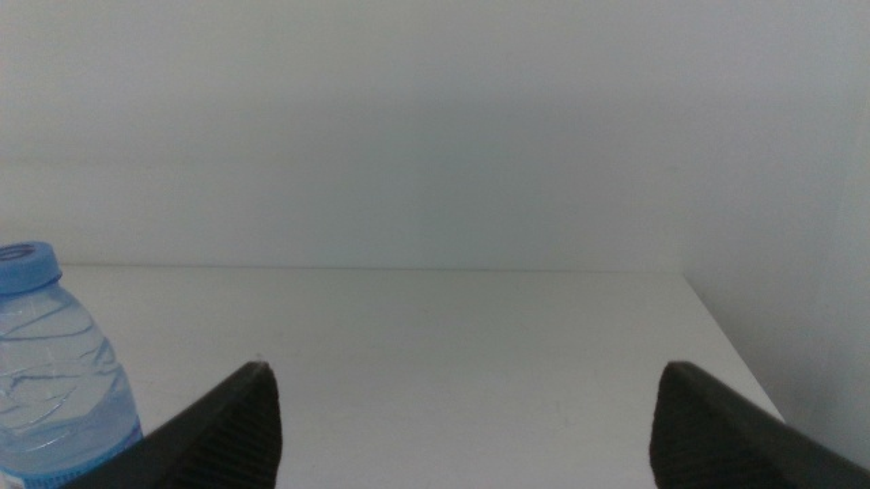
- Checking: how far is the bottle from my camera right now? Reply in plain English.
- Maybe 27.5 cm.
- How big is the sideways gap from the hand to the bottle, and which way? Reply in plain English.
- I'd say 17.1 cm left.
